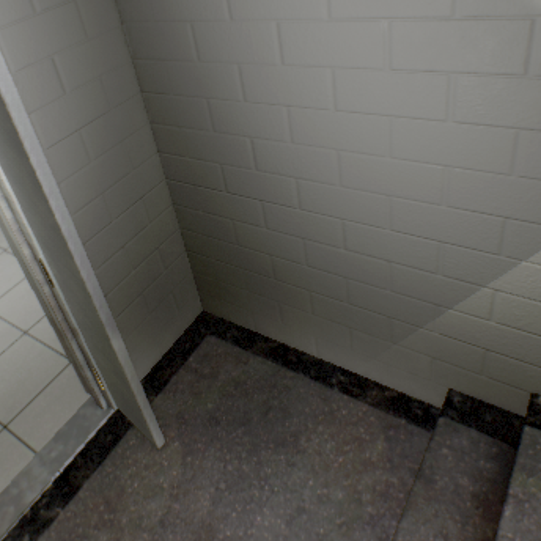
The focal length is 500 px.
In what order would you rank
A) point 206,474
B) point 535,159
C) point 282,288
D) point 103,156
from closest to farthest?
1. point 535,159
2. point 103,156
3. point 206,474
4. point 282,288

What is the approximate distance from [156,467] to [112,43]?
2.01 meters

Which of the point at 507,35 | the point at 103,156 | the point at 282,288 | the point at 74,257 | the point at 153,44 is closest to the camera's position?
the point at 507,35

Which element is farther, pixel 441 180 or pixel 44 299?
pixel 44 299

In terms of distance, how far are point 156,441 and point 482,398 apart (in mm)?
1508

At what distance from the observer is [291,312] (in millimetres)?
2788

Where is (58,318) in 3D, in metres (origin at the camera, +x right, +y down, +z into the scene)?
(-1.01, 0.22, 2.34)

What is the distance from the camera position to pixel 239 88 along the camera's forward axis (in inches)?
77.8

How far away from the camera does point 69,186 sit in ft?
6.85

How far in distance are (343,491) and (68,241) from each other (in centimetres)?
160

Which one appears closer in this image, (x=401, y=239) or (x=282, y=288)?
(x=401, y=239)

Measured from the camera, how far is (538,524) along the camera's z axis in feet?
6.31

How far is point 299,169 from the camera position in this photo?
2.10 metres

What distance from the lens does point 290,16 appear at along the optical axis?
5.46 feet

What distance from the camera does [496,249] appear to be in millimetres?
1899

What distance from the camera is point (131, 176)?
2392 mm

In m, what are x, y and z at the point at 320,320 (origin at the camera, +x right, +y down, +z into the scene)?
(0.24, 0.23, 2.70)

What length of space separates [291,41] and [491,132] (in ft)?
2.37

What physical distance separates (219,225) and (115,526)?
4.78ft

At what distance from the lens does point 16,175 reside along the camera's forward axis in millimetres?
1695

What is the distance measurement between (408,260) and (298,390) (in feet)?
3.35

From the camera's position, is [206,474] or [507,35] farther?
[206,474]

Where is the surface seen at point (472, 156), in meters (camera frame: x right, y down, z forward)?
(0.65, -0.39, 1.70)
